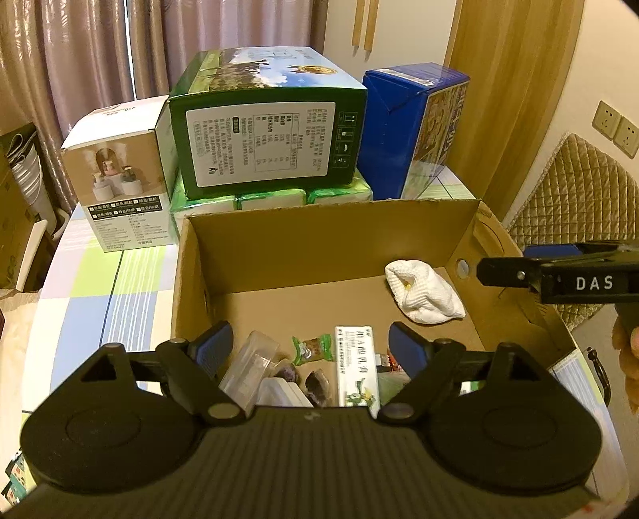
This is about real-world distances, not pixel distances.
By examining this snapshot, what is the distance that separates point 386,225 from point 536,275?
0.186 m

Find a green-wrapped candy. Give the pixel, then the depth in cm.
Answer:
(312,347), 30.6 cm

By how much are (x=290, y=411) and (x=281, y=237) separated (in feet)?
0.812

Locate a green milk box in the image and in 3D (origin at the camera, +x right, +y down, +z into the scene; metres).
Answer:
(267, 132), at (-0.045, -0.124, 0.287)

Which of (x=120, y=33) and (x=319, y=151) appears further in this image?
(x=120, y=33)

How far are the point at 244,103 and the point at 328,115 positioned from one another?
8.8 cm

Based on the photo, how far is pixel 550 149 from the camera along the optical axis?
2.236ft

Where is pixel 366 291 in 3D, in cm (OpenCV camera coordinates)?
(7.0, 4.8, 37.4)

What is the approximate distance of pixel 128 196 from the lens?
323mm

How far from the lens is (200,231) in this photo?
27.0cm

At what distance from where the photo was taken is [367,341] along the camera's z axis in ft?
0.990

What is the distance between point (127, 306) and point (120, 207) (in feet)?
0.422

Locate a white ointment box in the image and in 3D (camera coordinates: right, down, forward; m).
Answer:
(357, 367), at (0.045, 0.114, 0.280)

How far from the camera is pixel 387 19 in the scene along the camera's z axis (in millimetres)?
603

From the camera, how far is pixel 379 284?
1.257 ft

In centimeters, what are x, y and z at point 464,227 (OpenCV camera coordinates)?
(19.8, -3.4, 34.9)

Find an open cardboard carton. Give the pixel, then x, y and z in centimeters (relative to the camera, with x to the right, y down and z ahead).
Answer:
(326, 208), at (1.4, -4.4, 28.5)

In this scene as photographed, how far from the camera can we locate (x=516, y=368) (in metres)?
0.073

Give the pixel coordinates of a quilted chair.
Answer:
(575,191)

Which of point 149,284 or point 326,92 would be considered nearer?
point 326,92

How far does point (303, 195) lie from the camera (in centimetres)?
35.2

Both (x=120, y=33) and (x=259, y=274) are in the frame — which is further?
(x=120, y=33)

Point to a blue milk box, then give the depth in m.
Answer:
(410, 128), 0.346 m
